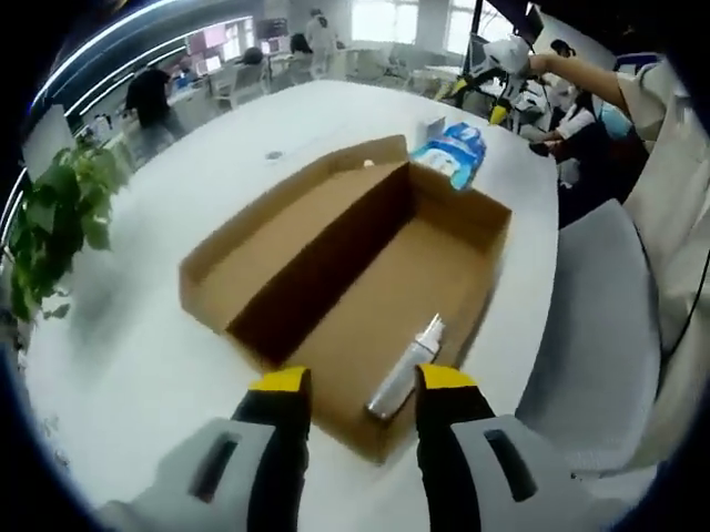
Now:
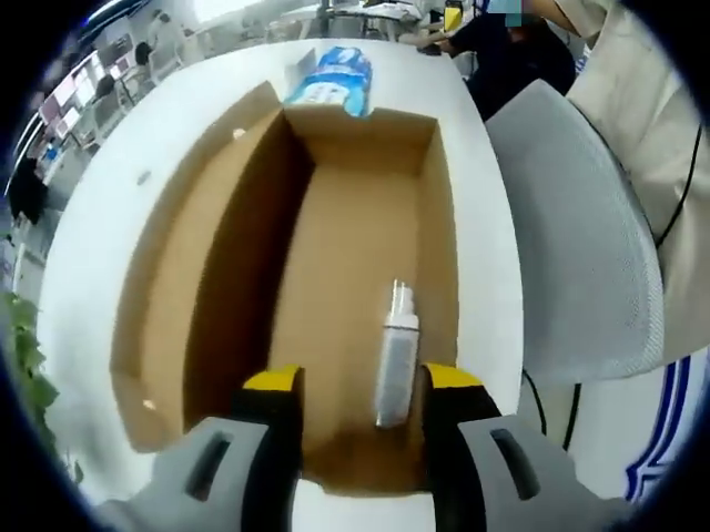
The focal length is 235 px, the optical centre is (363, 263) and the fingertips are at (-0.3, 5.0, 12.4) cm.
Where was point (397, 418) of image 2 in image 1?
[386, 411]
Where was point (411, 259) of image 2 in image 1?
[454, 306]
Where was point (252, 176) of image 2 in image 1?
[364, 204]
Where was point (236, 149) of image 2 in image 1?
[362, 174]
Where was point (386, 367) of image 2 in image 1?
[398, 370]
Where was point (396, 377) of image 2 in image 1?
[401, 380]
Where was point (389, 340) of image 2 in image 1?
[412, 352]
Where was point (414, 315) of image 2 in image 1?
[437, 343]
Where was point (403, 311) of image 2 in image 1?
[431, 337]
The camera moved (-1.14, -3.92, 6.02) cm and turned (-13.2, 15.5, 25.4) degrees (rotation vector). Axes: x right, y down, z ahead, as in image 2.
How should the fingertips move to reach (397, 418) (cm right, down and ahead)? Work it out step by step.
Match in image 1: (386, 411)
Lens distortion: too large to triangulate
Depth by eye ≈ 14.7 cm
Right of the camera ≈ 2.6 cm
Down from the camera ≈ 11.6 cm
Offset = (right, down, depth) − fingertips = (2.6, 11.6, 14.7) − (-0.3, 5.0, 12.4) = (2.9, 6.6, 2.3) cm
If I closed now, would that point be between the fingertips? no
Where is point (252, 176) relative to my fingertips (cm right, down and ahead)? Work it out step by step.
Match in image 1: (364, 204)
Lens distortion: too large to triangulate
Depth by eye ≈ 16.4 cm
Right of the camera ≈ -8.9 cm
Down from the camera ≈ -7.0 cm
Offset = (right, down, depth) − fingertips = (-8.9, -7.0, 16.4) − (-0.3, 5.0, 12.4) = (-8.6, -12.0, 4.0) cm
If I closed now, would that point be between the fingertips? no
